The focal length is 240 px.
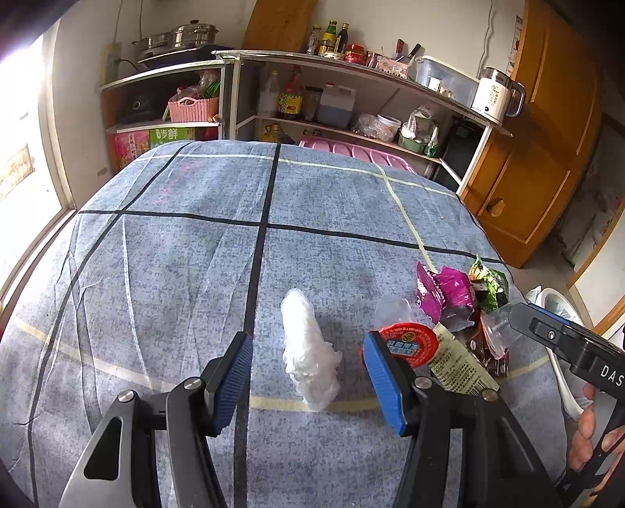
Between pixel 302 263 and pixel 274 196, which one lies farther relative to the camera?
pixel 274 196

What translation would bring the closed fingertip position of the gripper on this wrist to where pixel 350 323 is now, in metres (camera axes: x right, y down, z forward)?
(0.029, 0.001, 0.035)

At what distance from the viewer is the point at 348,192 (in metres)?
0.292

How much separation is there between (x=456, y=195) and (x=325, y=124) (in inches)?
34.44

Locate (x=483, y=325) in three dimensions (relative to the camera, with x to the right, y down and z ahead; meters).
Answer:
(0.134, 0.040, 0.147)

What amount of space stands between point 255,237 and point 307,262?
0.171 feet

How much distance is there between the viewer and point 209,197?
0.771 ft

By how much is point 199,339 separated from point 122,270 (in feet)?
0.315

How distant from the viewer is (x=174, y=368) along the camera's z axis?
12.0 cm

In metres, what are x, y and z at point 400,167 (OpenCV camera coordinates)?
(0.410, -0.481, 0.961)

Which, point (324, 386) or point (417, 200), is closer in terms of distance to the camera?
point (324, 386)

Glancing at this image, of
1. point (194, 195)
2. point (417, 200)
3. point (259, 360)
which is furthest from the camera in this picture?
point (417, 200)

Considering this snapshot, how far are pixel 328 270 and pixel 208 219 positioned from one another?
0.406 ft

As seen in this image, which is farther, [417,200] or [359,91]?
[359,91]

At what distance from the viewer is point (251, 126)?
1.021 metres

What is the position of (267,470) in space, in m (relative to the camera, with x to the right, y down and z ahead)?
(-0.022, 0.103, 0.093)

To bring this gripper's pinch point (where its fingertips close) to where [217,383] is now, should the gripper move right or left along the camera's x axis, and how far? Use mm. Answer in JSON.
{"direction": "left", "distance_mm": 33}

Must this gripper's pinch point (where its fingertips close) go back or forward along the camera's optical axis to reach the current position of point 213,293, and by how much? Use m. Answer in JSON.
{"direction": "forward", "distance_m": 0.030}

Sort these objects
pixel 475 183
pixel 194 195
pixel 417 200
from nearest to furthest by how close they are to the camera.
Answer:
pixel 194 195
pixel 417 200
pixel 475 183

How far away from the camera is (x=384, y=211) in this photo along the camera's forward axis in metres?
0.279

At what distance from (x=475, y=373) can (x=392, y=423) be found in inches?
4.07

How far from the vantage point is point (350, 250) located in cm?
21.7

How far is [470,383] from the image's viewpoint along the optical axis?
125mm

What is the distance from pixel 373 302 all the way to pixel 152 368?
16.4 cm

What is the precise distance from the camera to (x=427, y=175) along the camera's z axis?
1.206 meters

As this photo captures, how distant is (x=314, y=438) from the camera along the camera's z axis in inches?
4.36

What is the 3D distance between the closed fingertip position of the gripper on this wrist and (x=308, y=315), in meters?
0.012
